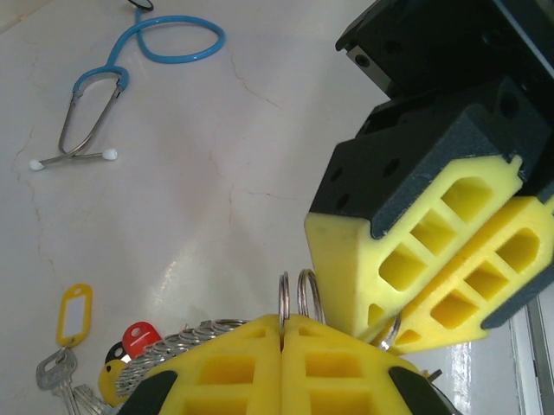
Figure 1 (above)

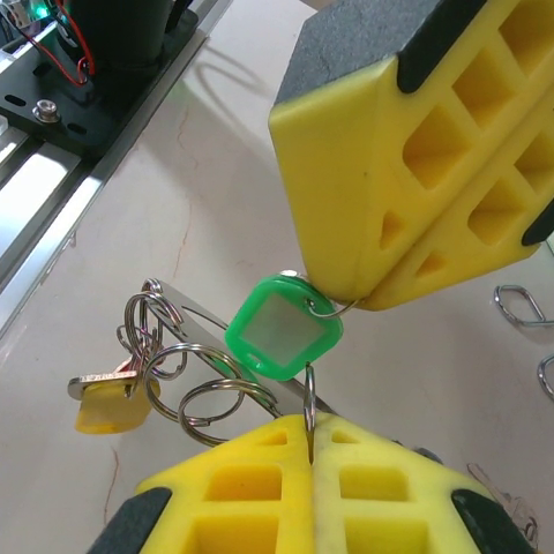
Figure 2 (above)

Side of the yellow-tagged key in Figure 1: left.
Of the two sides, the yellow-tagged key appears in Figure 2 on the left.
